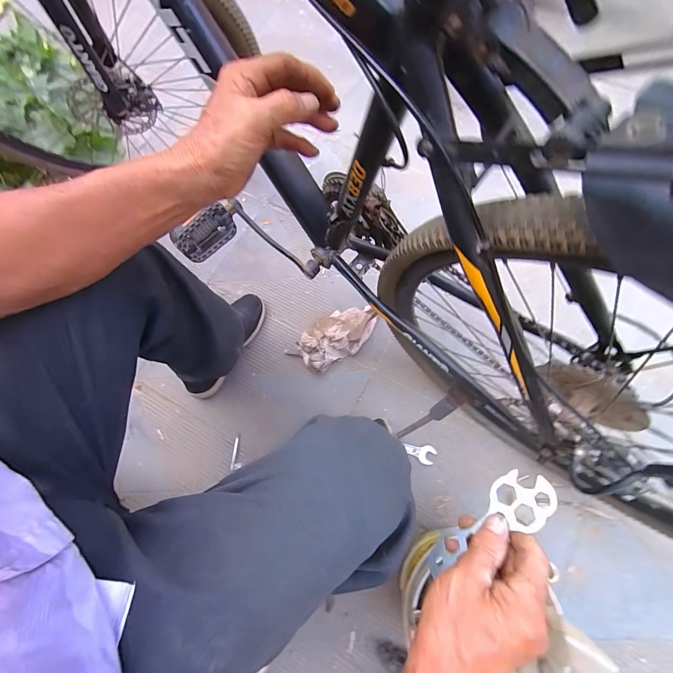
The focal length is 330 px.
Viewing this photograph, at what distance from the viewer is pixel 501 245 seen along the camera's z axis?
26.1cm

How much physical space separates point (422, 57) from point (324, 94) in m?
0.11

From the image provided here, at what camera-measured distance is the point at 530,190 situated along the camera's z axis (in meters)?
0.26

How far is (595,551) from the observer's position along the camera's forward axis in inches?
24.83

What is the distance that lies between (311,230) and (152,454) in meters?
0.61

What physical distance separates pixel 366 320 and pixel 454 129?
23.67 inches

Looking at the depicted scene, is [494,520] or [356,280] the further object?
[356,280]

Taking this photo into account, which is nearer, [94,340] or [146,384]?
[94,340]

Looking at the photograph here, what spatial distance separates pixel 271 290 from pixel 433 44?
0.70 metres

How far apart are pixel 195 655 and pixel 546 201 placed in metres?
0.41

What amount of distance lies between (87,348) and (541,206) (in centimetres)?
44.8

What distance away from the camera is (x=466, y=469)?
668mm

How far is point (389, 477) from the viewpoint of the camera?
0.24m

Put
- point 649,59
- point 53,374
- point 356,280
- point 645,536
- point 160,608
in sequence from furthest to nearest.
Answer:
point 645,536, point 356,280, point 53,374, point 160,608, point 649,59

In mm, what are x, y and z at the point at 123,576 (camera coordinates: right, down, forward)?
(-176, 199, 273)

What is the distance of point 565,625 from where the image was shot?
398 mm

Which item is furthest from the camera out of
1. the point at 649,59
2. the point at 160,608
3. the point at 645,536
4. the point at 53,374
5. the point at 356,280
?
the point at 645,536

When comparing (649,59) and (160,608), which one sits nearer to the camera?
(649,59)

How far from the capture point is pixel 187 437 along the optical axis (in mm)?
742

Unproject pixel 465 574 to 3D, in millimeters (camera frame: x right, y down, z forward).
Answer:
(93, 171, 238)

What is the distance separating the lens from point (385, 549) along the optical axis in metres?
0.27

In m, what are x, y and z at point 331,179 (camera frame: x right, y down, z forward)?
(-0.009, -0.255, 0.536)

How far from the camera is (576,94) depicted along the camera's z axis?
17.5 cm
